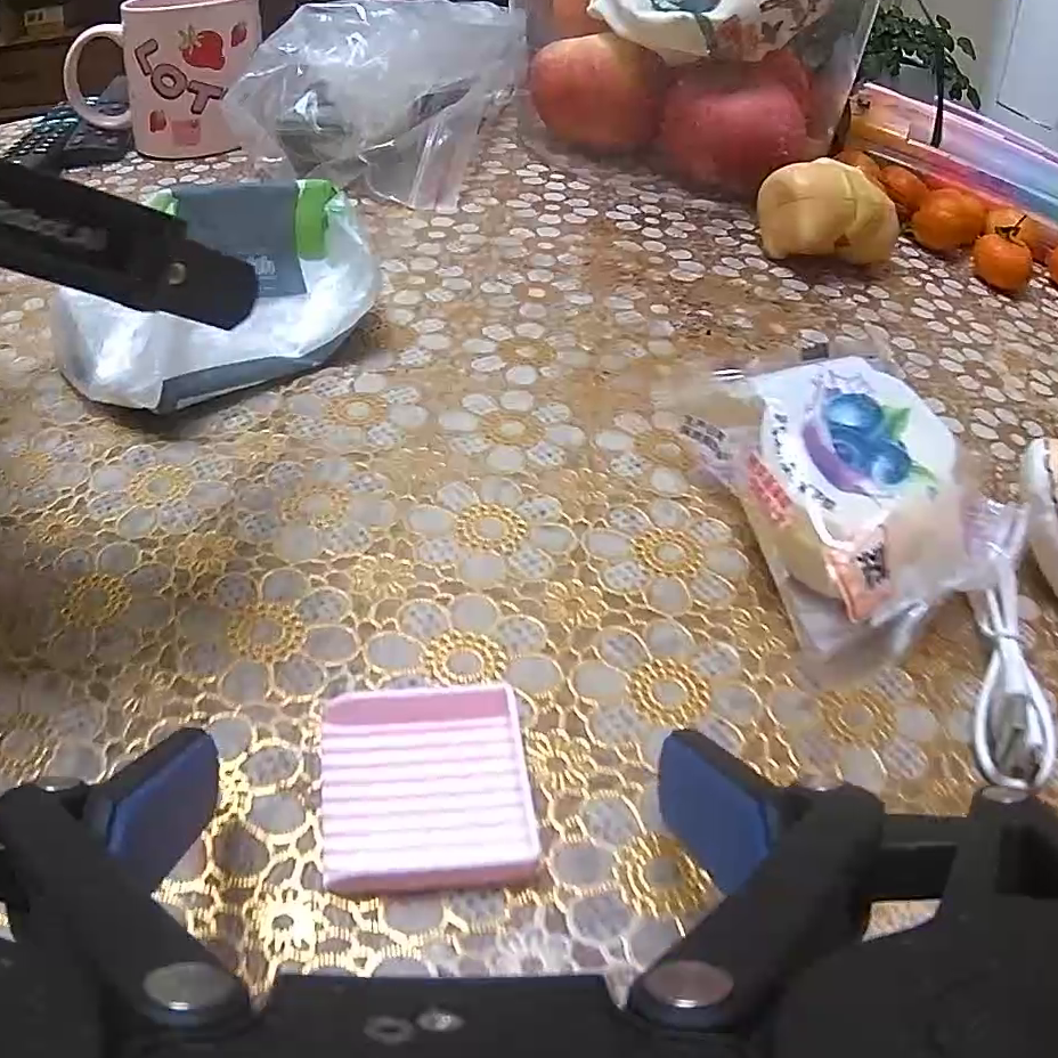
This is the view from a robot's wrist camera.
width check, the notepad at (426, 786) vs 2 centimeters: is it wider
yes
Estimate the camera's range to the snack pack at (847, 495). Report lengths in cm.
19.1 centimeters
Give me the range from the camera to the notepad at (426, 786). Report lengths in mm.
167 millimeters
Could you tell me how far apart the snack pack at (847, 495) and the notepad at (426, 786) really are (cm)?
12.1 centimeters
